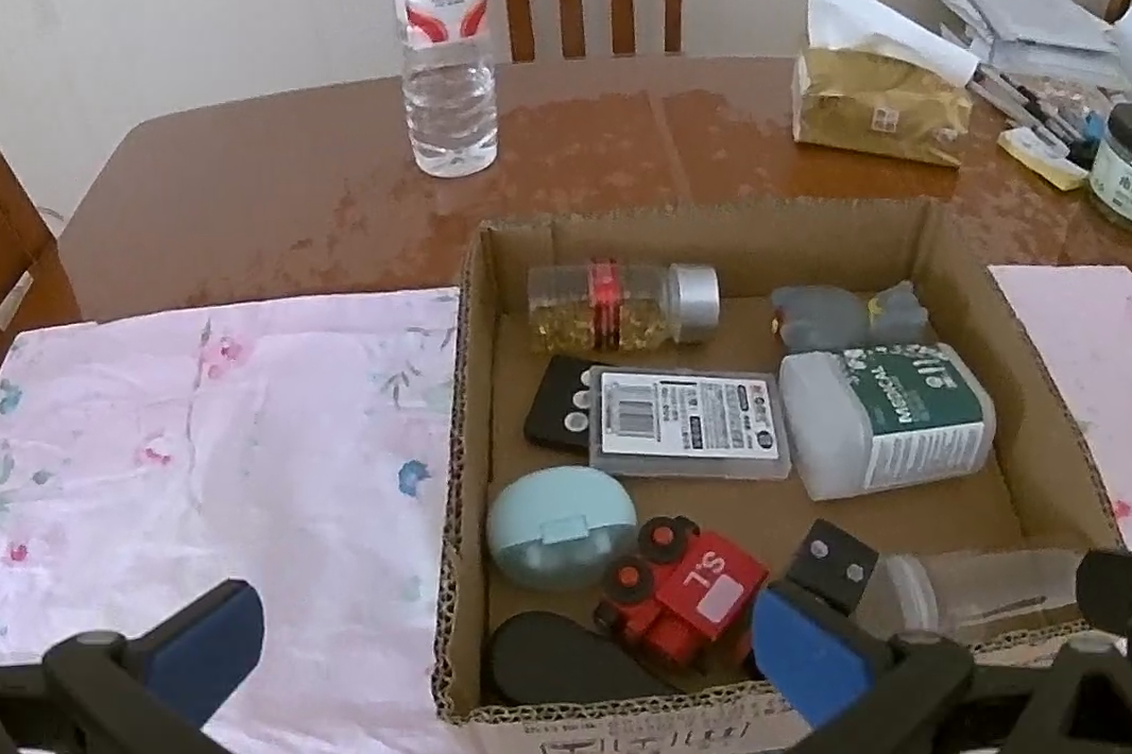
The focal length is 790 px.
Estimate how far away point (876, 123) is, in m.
0.495
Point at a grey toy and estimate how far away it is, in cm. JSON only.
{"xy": [810, 314], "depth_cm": 34.3}
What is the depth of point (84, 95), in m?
1.238
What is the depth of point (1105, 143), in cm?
43.8
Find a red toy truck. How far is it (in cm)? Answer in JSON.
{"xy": [686, 587], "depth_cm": 27.5}
